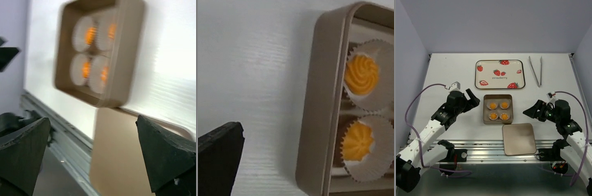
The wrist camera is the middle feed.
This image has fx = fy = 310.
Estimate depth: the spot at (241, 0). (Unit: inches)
Maybe 10.4 inches.
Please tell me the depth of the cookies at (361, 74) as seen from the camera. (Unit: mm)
303 millimeters or so.
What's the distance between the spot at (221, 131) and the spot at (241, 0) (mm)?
164 millimeters or so.
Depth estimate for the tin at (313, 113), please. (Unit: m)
It's 0.276 meters away.
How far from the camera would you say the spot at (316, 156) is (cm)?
Roughly 26.5 centimeters.
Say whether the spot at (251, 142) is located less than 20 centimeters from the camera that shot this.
no
